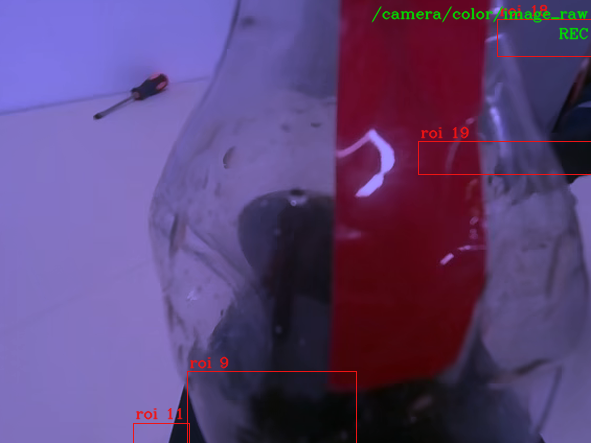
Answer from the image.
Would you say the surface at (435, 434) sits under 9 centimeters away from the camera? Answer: Yes.
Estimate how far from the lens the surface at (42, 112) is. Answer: 54 centimeters.
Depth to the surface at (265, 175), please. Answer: 18 centimeters.
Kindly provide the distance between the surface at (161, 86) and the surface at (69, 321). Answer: 50 centimeters.
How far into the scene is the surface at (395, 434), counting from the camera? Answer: 6 centimeters.
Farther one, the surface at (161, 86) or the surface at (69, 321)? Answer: The surface at (161, 86).
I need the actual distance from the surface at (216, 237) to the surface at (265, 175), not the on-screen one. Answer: 3 centimeters.
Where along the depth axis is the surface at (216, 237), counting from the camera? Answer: 17 centimeters.
